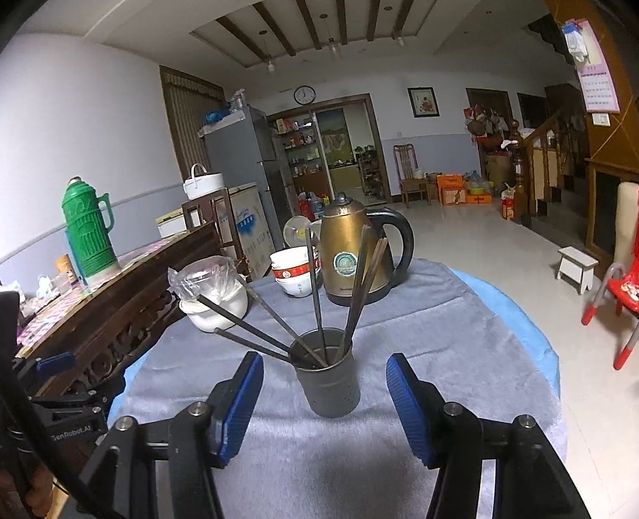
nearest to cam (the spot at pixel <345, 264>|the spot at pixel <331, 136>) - the spot at pixel <345, 264>
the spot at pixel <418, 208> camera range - 3.86 metres
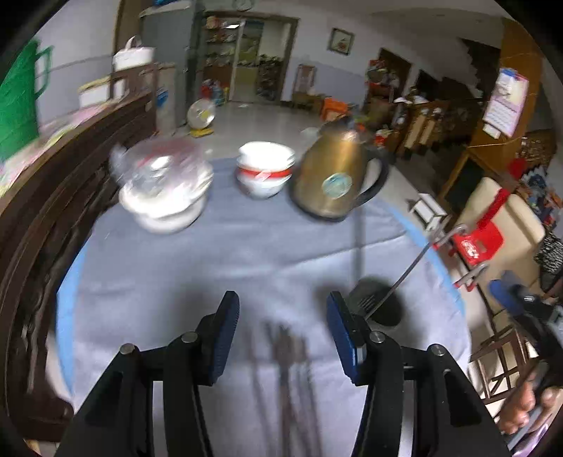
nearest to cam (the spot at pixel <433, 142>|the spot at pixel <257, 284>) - the spot at pixel <257, 284>
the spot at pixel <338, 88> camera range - 3.62 metres
